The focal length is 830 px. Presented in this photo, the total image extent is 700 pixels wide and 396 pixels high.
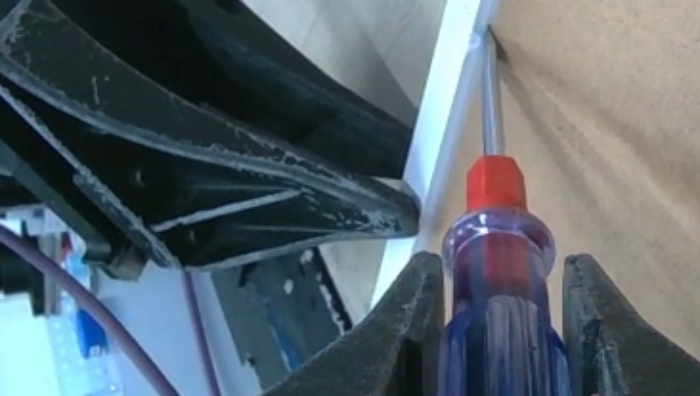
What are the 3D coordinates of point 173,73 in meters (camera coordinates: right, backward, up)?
(-0.051, -0.263, 0.037)

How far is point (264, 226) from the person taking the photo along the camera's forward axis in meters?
0.273

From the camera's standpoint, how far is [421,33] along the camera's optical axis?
272 millimetres

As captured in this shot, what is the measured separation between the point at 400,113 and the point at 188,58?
0.073 m

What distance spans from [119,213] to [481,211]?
14.6 centimetres

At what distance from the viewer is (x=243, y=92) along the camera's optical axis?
0.262 metres

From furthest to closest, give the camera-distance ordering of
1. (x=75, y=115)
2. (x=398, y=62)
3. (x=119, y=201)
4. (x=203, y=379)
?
(x=203, y=379) → (x=398, y=62) → (x=119, y=201) → (x=75, y=115)

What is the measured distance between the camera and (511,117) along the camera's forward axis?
21.7 cm

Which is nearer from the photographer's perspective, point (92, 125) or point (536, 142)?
point (536, 142)

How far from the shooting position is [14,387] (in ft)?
9.687

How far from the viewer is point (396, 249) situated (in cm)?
28.2

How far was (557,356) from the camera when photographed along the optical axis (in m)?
0.124

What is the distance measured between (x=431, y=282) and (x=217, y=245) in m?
0.163

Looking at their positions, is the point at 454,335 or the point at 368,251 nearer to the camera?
the point at 454,335

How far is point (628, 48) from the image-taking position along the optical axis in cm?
17.3

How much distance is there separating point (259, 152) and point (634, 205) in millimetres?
111

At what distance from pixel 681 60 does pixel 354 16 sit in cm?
17.6

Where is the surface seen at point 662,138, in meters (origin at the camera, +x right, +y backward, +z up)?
(0.066, -0.167, 0.012)

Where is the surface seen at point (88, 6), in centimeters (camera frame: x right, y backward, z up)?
(-7.1, -25.0, 5.4)

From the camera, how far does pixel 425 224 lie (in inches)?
10.31

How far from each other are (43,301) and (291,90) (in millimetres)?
1651

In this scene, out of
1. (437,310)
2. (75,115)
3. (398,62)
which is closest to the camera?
(437,310)
